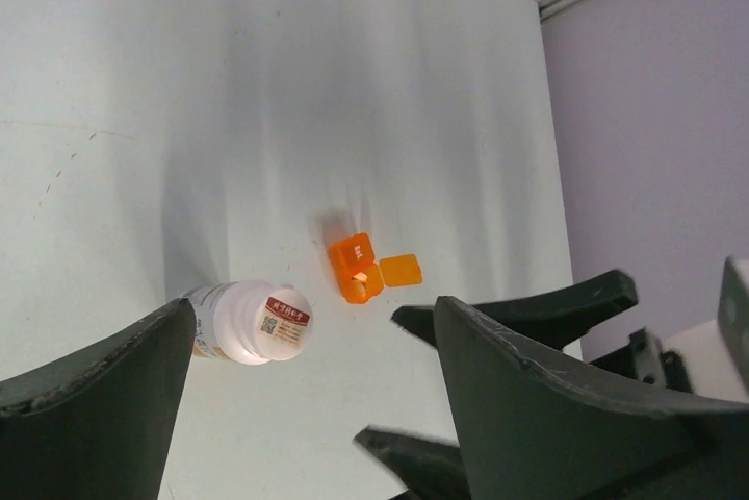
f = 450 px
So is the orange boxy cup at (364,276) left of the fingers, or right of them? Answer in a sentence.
Compared with the jaws, the orange boxy cup at (364,276) is off to the right.
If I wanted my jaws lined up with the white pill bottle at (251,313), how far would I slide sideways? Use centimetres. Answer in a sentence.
Relative to the jaws, the side-to-side position of the white pill bottle at (251,313) is 3 cm left.
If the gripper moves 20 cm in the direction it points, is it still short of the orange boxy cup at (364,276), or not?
No.
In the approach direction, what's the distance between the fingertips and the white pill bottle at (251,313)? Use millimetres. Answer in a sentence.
Moving straight along its axis, the tool tip reaches the level of the white pill bottle at (251,313) after 46 mm.
